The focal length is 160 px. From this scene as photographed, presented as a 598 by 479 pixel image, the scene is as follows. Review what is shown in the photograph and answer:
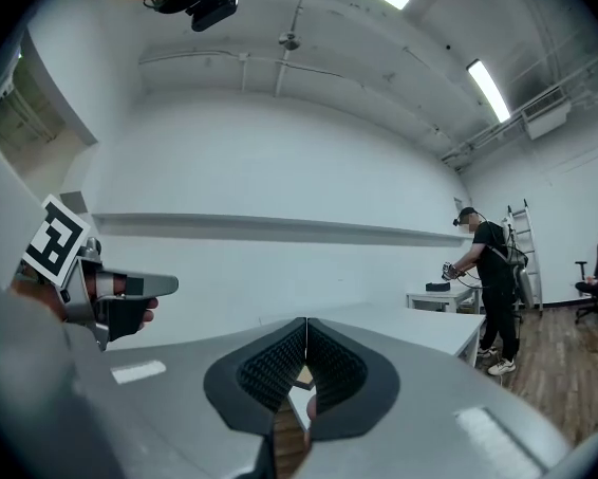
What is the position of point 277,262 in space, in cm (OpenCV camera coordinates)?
(-17.2, 18.2, 124.3)

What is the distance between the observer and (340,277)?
1335 mm

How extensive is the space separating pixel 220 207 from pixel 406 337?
1.329m

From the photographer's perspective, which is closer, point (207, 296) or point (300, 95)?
point (207, 296)

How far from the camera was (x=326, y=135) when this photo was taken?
1505mm

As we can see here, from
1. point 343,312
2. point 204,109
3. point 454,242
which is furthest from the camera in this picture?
point 454,242

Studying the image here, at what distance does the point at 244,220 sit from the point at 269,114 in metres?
1.147

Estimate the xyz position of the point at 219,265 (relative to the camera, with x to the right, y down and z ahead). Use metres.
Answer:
(-0.603, 0.196, 1.137)

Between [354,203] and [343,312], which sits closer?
[343,312]

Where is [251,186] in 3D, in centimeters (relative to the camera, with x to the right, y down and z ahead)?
(-36.5, -40.7, 118.5)

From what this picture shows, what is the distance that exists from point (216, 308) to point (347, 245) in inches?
47.40

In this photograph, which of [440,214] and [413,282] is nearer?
[413,282]

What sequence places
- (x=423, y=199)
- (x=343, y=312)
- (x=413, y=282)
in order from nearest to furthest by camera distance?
1. (x=343, y=312)
2. (x=413, y=282)
3. (x=423, y=199)

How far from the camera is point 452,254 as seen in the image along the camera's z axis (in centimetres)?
185.3

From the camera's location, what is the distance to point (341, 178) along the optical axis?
1.410 m

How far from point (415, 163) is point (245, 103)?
7.658ft

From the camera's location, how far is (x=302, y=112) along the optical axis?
1.513 m

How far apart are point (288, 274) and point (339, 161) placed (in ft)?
3.856

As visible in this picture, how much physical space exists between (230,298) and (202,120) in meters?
1.635

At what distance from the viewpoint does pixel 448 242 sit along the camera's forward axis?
6.149ft

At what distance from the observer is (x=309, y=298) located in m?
1.231

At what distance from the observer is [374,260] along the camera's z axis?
4.783 ft

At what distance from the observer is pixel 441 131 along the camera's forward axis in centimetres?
150.7
